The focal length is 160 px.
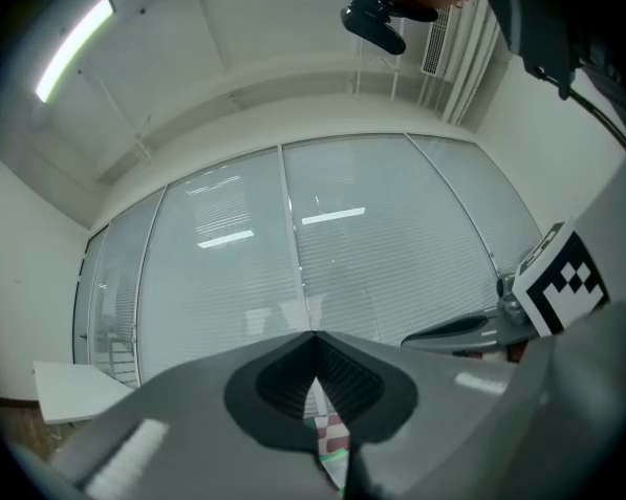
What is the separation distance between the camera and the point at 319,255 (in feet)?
2.288

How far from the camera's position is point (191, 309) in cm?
62.6

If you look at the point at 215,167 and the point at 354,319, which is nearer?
the point at 354,319

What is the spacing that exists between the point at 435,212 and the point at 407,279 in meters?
0.450

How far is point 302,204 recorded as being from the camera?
32.17 inches

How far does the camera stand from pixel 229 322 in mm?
601

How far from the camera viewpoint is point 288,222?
0.770 metres

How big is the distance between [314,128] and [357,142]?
0.404 m

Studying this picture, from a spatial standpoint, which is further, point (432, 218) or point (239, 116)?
point (239, 116)

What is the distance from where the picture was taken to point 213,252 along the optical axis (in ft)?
2.439

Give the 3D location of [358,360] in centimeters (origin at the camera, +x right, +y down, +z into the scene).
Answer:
(2.2, 5.3, 6.6)

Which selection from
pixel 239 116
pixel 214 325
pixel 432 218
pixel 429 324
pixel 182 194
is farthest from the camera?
pixel 239 116

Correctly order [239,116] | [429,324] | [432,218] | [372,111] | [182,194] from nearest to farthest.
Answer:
[429,324] → [432,218] → [182,194] → [372,111] → [239,116]

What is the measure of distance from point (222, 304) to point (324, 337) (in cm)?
70.5

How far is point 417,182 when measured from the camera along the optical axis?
2.724 ft

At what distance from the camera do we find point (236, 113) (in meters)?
1.491

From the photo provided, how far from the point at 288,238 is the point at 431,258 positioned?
0.683 m

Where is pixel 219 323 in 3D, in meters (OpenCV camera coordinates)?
(-0.412, 0.324, 0.600)

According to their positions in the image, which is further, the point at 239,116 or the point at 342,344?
the point at 239,116

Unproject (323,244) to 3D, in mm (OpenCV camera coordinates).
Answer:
(48, -24, 716)

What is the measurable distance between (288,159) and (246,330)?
3.407ft

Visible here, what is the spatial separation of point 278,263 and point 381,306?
47.3 centimetres

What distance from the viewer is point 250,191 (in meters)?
0.895
